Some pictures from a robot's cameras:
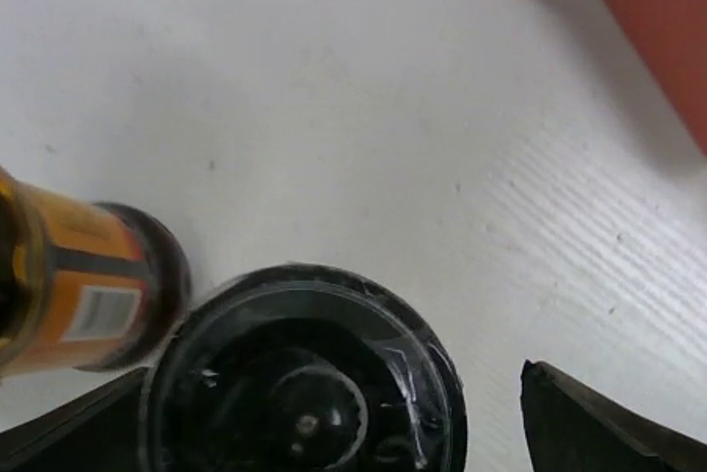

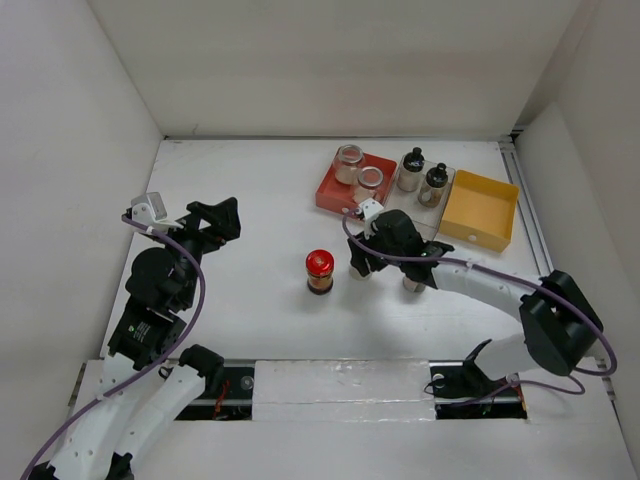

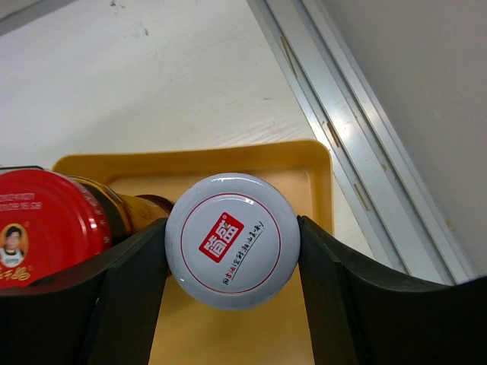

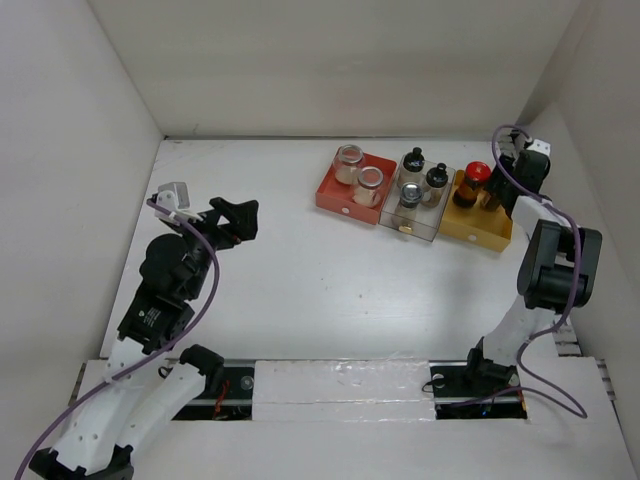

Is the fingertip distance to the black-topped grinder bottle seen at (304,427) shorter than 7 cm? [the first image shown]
yes
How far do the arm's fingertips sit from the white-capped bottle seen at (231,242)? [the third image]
2.5 cm
